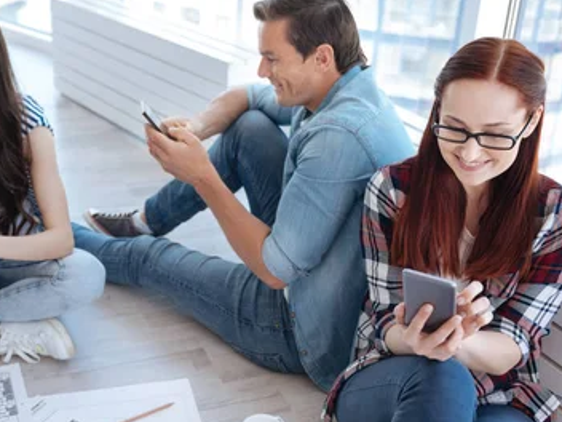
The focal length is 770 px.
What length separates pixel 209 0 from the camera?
10.3 ft

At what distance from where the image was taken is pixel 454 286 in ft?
3.71

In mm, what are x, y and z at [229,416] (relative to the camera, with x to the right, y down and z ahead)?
(-109, 426, 1616)

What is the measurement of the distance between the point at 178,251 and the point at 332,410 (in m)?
0.62

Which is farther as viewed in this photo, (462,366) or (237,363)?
(237,363)

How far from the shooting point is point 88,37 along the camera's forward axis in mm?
3082

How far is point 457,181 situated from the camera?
1337mm

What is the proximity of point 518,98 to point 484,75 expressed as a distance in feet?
0.20

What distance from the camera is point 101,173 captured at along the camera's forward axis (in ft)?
8.78

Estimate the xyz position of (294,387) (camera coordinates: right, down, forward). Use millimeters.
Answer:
(28, 388, 1723)

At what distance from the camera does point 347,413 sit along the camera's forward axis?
143 centimetres

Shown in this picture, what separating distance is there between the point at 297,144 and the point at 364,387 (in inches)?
18.8

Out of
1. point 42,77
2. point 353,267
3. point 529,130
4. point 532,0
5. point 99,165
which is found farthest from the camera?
point 42,77

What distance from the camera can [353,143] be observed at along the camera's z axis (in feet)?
4.80

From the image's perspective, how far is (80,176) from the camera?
8.66 ft

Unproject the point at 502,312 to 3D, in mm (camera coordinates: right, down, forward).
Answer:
(379, 174, 1376)

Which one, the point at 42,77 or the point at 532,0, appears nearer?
the point at 532,0

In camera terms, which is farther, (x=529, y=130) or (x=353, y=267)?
(x=353, y=267)

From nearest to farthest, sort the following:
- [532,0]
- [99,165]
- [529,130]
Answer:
1. [529,130]
2. [532,0]
3. [99,165]

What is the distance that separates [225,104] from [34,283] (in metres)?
0.70

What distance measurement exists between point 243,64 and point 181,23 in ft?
1.80

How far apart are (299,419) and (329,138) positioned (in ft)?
1.97

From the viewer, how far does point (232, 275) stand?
1.78 meters
